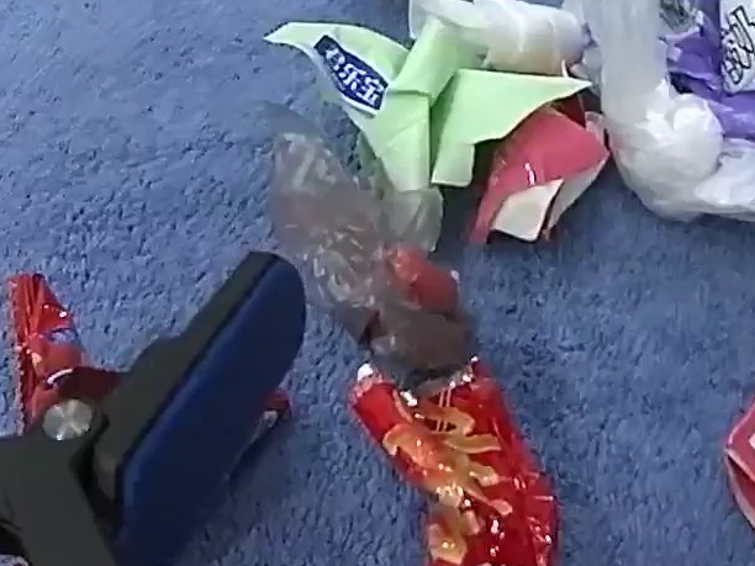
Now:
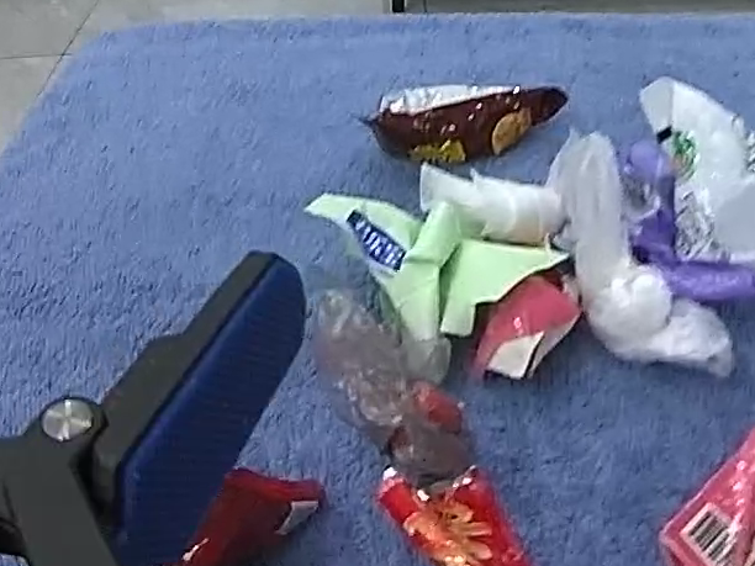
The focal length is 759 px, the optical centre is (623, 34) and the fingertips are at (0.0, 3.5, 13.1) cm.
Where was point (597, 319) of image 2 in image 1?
[630, 164]
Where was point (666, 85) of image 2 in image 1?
out of view
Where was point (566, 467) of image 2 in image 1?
[595, 356]
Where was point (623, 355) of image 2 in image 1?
[663, 210]
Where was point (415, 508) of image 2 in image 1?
[398, 419]
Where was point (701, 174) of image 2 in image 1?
out of view
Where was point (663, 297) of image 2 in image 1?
[711, 135]
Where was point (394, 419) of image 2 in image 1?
[369, 300]
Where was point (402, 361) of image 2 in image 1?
[382, 222]
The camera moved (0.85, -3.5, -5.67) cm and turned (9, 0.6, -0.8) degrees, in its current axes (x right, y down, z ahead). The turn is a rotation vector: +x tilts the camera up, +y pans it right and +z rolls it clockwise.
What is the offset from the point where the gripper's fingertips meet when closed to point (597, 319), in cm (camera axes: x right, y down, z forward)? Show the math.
In image 1: (630, 164)
Lens distortion: too large to triangulate
Depth: about 27.3 cm
Right of the camera: about -1.0 cm
Down from the camera: about 10.8 cm
Offset = (right, down, depth) - fingertips = (-1.0, 10.8, 27.3) - (0.0, 3.5, 13.1) = (-1.0, 7.3, 14.2) cm
If I closed now, would that point be between the fingertips? no
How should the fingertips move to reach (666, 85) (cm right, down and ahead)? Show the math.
In image 1: out of view, so can't triangulate
Depth: about 32.4 cm
Right of the camera = (x - centre x) * depth / focal length = (666 - 623) * 32.4 / 759 = 1.8 cm
Down from the camera = (y - centre y) * depth / focal length = (85 - 34) * 32.4 / 759 = 2.2 cm
Offset = (right, down, depth) - fingertips = (1.8, 2.2, 32.4) - (0.0, 3.5, 13.1) = (1.8, -1.3, 19.3) cm
If I closed now, would that point be between the fingertips? no
